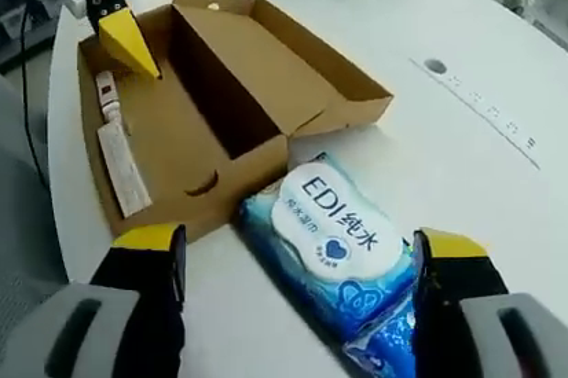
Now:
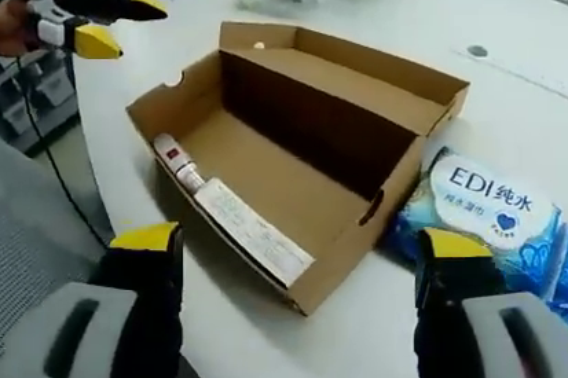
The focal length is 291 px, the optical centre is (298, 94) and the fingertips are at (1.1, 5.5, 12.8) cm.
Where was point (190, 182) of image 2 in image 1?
[109, 117]
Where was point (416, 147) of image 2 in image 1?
[274, 144]
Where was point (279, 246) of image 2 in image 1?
[134, 187]
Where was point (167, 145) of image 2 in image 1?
[104, 81]
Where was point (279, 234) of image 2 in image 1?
[138, 177]
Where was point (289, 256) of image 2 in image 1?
[137, 196]
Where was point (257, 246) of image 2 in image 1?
[121, 181]
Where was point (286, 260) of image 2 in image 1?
[134, 198]
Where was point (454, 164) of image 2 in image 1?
[316, 172]
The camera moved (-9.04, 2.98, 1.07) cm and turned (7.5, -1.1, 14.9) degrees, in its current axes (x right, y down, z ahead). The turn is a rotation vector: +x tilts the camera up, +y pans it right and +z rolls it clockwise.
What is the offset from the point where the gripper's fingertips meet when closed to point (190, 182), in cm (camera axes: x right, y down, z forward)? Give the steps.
Same point in image 1: (109, 117)
Lens distortion: too large to triangulate
Depth ~ 28.7 cm
Right of the camera ~ -11.6 cm
Down from the camera ~ 9.4 cm
Offset = (right, down, depth) - fingertips = (-11.6, 9.4, 28.7) - (1.1, 5.5, 12.8) = (-12.7, 3.9, 15.9) cm
Between the fingers? no
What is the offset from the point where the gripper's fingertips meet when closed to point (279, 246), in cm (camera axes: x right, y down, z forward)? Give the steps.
Same point in image 1: (134, 187)
Lens distortion: too large to triangulate
Depth ~ 18.1 cm
Right of the camera ~ -1.3 cm
Down from the camera ~ 10.5 cm
Offset = (right, down, depth) - fingertips = (-1.3, 10.5, 18.1) - (1.1, 5.5, 12.8) = (-2.4, 5.0, 5.3) cm
Between the fingers? no
